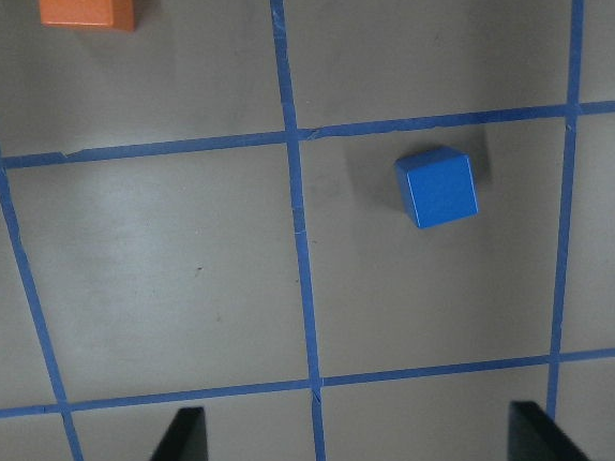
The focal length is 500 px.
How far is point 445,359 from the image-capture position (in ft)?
1.58

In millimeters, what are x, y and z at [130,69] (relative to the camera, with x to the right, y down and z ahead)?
(-140, -128, 398)

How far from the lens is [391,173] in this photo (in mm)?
426

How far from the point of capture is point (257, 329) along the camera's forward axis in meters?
0.47

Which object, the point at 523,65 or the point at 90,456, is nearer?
the point at 523,65

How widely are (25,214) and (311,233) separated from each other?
0.803 feet

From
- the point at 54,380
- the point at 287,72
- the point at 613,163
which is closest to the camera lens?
the point at 287,72

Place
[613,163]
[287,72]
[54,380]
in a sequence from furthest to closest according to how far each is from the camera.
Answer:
[54,380] → [613,163] → [287,72]

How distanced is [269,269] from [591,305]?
307 millimetres

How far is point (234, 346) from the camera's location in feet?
1.54

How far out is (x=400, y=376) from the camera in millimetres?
485

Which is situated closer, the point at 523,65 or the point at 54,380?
the point at 523,65

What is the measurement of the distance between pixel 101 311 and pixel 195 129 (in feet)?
0.62

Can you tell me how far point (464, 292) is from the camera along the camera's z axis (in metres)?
0.46

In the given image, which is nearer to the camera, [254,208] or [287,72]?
[287,72]

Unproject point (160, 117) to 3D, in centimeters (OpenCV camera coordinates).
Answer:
(-12.0, -9.2, 40.9)

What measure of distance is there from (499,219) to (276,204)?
0.650ft

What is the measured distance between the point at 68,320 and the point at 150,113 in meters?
0.20

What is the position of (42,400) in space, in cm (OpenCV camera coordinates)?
(-25.5, 16.4, 48.1)

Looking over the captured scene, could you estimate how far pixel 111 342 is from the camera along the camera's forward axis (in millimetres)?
466

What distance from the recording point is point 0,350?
465 mm

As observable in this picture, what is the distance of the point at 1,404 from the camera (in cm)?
48.2

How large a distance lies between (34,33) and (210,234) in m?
0.21
